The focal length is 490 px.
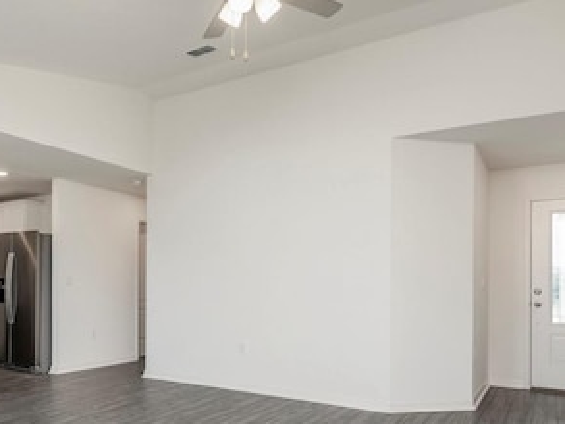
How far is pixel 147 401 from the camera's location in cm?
446

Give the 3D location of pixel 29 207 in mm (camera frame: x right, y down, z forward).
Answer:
(-3787, -64, 6915)

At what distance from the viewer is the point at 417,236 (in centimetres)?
473

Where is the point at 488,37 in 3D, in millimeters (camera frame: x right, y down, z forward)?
(1622, -1366, 4503)

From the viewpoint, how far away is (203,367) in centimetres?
540

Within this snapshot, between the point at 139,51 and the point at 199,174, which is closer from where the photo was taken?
the point at 139,51

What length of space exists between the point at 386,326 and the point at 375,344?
0.20 meters

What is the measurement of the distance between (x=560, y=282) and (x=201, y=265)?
3954 millimetres

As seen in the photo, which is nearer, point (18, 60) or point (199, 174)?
point (18, 60)

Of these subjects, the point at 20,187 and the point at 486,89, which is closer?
the point at 486,89

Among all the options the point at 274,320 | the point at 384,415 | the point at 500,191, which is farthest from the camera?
the point at 500,191

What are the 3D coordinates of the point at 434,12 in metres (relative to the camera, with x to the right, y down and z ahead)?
(1.18, -1.56, 4.45)

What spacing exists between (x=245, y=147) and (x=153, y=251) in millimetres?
1735

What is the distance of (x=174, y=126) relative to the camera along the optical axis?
600 cm

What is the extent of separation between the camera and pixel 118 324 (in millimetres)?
6665

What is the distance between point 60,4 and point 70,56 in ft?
3.04

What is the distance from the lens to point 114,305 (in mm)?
6615

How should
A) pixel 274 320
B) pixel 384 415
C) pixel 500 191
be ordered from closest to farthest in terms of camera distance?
pixel 384 415
pixel 274 320
pixel 500 191

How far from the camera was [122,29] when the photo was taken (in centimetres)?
415

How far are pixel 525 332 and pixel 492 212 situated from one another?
1.40 meters

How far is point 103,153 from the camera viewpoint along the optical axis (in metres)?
5.33

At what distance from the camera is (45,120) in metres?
4.67

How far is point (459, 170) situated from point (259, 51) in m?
2.19
